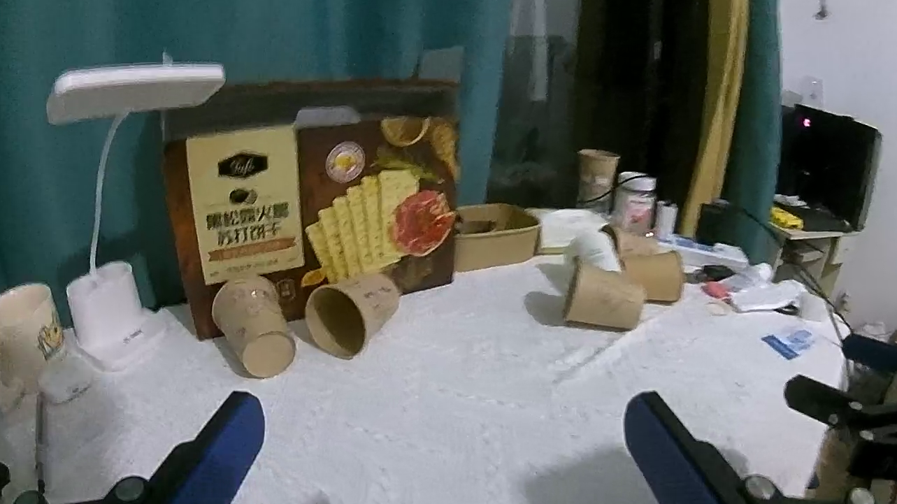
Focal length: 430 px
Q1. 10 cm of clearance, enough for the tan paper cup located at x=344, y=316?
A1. yes

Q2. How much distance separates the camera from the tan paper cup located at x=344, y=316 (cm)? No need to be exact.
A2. 45 cm

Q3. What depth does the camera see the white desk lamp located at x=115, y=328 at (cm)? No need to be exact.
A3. 37 cm

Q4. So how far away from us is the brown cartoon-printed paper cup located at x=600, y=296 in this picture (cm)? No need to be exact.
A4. 45 cm

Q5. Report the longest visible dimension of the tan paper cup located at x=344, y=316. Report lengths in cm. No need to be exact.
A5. 10 cm

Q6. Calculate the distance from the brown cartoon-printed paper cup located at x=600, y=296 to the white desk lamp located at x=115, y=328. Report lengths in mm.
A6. 544 mm

